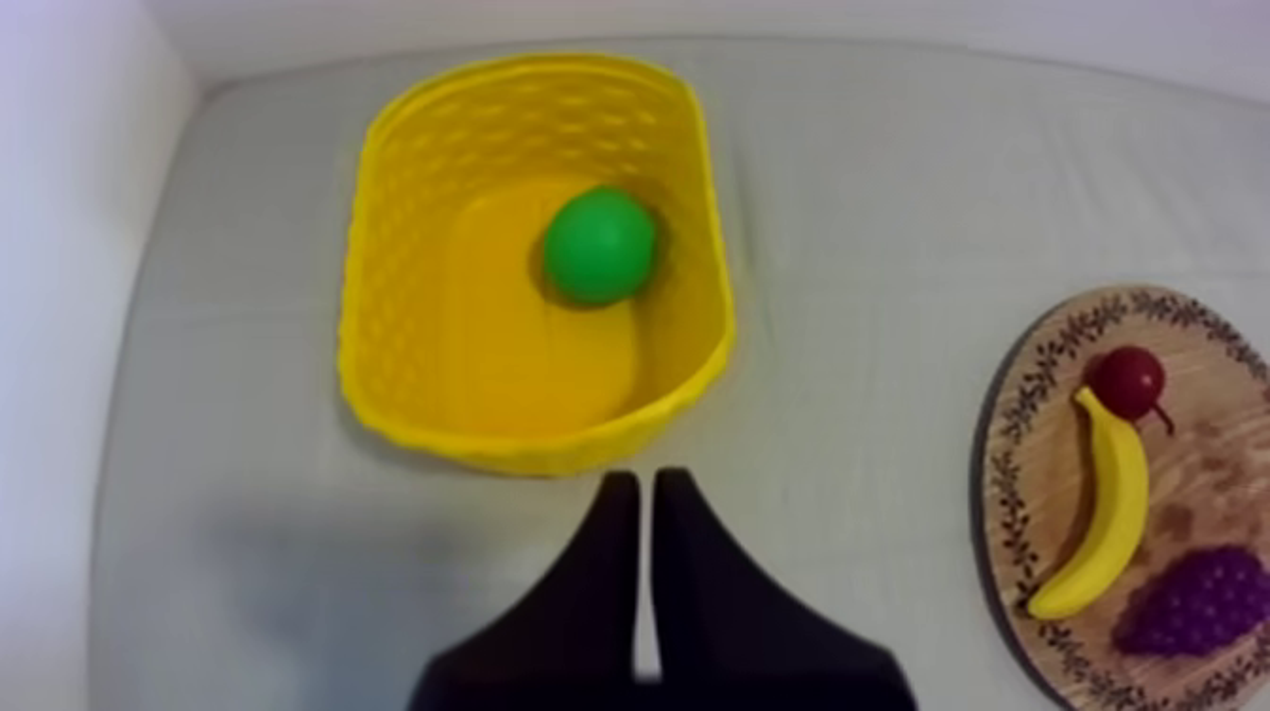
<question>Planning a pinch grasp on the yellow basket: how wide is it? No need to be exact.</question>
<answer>8 in</answer>
